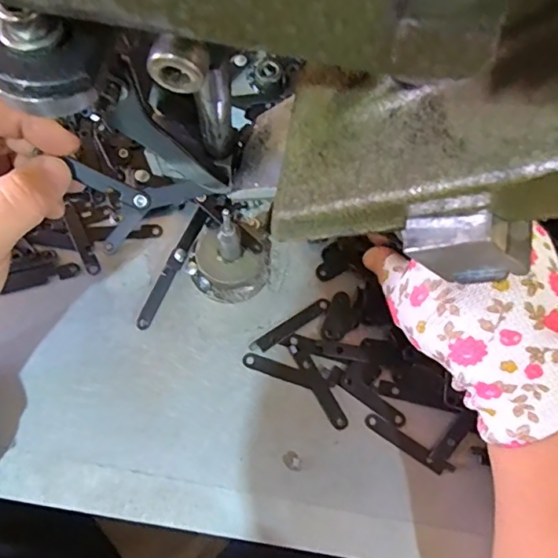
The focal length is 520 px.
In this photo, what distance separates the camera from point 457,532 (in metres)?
0.281

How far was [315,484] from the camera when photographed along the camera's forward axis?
286 millimetres

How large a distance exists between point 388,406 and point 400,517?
2.33 inches

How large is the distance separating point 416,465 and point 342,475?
42mm

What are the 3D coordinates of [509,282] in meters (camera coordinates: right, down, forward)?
(0.098, 0.002, 0.221)

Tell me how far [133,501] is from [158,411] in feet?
0.157

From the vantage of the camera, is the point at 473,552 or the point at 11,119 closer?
the point at 11,119

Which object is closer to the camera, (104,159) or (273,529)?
(273,529)

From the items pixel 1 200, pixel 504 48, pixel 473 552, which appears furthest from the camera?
pixel 473 552

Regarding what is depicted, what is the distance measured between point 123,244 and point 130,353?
67 millimetres

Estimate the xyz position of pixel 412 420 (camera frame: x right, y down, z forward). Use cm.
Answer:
(7.6, 8.1, 29.7)

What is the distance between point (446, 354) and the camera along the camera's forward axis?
0.231 meters

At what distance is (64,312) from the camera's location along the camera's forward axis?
0.994ft

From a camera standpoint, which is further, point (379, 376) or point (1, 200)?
point (379, 376)

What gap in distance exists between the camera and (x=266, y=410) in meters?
0.293

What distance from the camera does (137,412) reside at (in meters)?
0.291

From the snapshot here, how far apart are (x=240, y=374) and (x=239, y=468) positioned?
0.051m

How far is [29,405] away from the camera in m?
0.288

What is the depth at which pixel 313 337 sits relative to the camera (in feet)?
1.000

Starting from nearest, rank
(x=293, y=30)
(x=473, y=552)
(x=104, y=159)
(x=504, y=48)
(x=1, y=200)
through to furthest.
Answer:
(x=293, y=30), (x=504, y=48), (x=1, y=200), (x=473, y=552), (x=104, y=159)

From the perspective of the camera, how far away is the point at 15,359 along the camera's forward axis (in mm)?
296

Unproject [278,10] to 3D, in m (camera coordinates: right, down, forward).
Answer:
(0.000, -0.037, 0.071)

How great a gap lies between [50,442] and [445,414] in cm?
22.2
